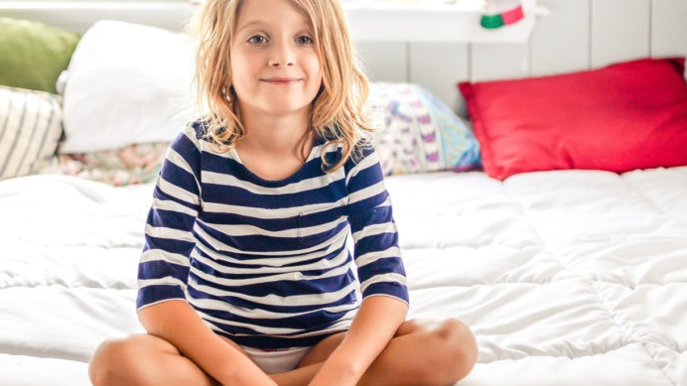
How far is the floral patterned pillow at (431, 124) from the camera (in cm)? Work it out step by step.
Edge pixels: (374, 143), (478, 143)
Actual span ≈ 28.9 cm
Apparent span = 478 − 374 = 104 px
Focal length ≈ 970 px
Distance = focal length × actual span ÷ apparent span = 970 × 28.9 ÷ 104 = 269.5 cm
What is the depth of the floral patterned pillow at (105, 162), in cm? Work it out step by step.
Edge pixels: (41, 172), (164, 157)
Actual span ≈ 32.6 cm
Apparent span = √((164 − 41)² + (172 − 157)²) = 124 px
Distance = focal length × actual span ÷ apparent span = 970 × 32.6 ÷ 124 = 255.0 cm
